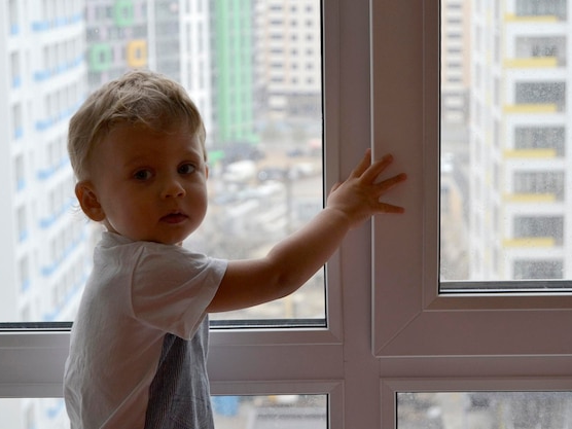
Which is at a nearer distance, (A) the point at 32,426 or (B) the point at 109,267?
(B) the point at 109,267

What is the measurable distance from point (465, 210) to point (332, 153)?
0.72 feet

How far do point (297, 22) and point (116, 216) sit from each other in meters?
0.40

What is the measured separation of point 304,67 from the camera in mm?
1324

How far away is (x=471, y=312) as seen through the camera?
1.33 metres

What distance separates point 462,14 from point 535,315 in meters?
0.46

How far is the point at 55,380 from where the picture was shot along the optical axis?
139 centimetres

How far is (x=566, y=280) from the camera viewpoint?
1.35 m

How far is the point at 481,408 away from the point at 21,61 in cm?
90

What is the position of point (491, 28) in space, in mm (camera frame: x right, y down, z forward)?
(299, -271, 1292)

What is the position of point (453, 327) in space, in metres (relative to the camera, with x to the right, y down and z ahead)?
(0.25, 0.17, 1.33)

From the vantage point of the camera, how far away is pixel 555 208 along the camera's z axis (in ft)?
4.36

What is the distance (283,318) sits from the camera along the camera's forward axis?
4.56 feet

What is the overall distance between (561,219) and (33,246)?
0.81m

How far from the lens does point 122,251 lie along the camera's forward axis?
1.19 m

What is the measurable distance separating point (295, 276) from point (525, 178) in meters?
0.39

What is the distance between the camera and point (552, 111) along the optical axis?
1.30 metres

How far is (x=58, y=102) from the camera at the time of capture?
136 cm

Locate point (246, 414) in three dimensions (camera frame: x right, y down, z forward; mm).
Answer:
(-64, 322, 1435)
